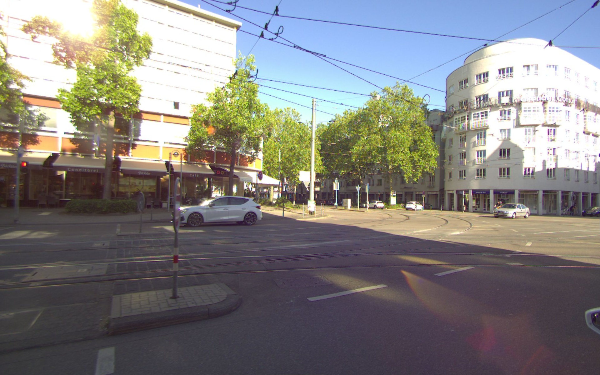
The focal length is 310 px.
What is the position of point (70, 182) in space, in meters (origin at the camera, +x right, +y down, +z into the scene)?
(-23.75, -0.76, 31.56)

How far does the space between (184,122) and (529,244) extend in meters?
25.6

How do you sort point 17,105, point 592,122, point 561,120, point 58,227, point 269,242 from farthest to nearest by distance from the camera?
point 592,122
point 561,120
point 17,105
point 58,227
point 269,242

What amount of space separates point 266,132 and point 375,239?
2165 centimetres

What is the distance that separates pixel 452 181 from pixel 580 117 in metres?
23.3

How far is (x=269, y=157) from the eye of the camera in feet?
163

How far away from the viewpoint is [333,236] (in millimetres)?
11039

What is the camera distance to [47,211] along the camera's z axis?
726 inches

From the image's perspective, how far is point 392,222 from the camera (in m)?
18.8

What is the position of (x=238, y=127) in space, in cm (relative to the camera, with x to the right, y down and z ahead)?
(-484, -455, 2334)

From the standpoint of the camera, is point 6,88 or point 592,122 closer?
point 6,88

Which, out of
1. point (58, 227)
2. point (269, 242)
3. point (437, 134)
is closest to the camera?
point (269, 242)

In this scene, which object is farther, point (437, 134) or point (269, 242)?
point (437, 134)

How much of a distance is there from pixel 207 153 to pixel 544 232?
966 inches

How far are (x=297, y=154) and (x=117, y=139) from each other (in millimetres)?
19004

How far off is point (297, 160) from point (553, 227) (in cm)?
2491

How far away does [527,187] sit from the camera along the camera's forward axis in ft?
146

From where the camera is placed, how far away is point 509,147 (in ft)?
149

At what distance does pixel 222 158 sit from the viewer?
28580mm

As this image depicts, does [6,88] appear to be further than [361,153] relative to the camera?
No

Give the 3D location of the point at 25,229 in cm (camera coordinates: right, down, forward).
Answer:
(-997, 139, 1109)

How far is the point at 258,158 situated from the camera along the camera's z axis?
108ft

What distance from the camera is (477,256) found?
25.8 feet
